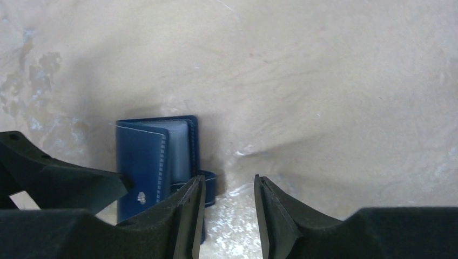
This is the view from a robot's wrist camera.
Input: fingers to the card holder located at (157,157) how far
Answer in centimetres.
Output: roughly 5.2 cm
